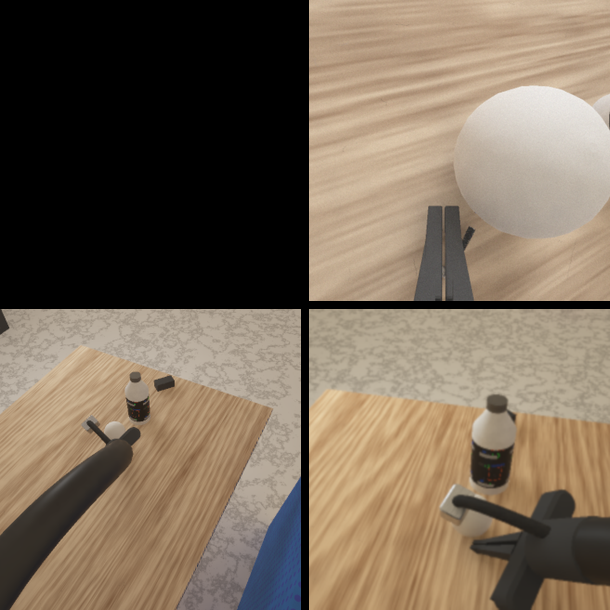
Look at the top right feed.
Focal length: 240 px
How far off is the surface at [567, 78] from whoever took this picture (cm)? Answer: 16.3 cm
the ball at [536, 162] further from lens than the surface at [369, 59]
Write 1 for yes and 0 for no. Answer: 0
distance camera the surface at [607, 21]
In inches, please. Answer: 7.5 in
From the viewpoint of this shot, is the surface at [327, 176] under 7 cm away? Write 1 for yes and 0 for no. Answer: 0
